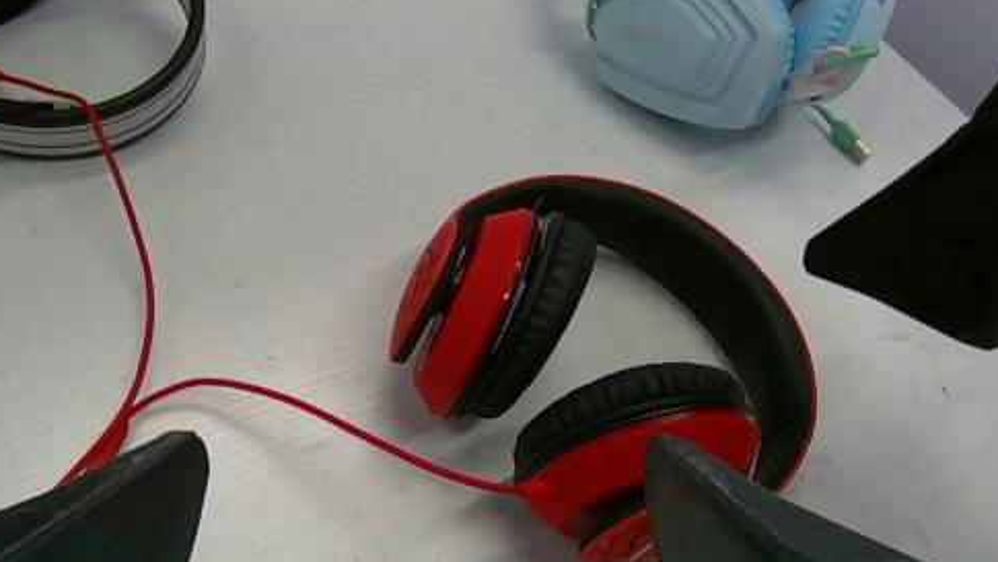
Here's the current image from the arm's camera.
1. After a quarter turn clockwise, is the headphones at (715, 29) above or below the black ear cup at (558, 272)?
below
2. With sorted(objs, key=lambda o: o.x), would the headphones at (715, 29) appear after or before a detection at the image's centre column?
after
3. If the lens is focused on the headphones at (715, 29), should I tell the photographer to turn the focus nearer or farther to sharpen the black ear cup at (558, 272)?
nearer
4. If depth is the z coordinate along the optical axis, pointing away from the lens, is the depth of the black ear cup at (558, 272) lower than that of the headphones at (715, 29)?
yes
